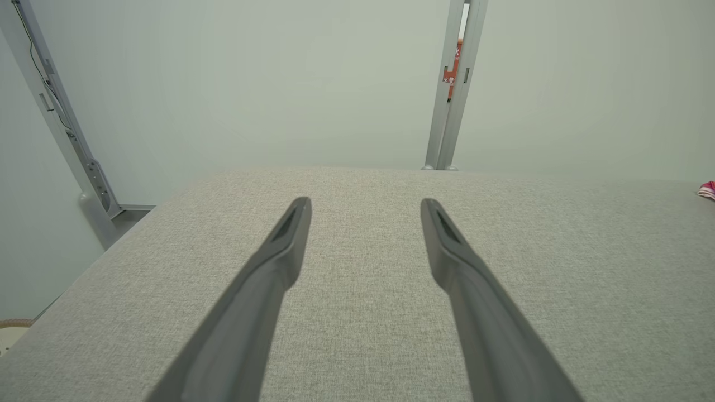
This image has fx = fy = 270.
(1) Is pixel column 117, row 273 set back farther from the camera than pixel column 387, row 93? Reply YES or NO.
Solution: NO
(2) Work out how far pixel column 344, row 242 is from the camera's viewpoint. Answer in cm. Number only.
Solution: 29
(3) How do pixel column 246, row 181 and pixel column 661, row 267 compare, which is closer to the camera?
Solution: pixel column 661, row 267
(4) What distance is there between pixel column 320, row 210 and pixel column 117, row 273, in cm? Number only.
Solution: 22
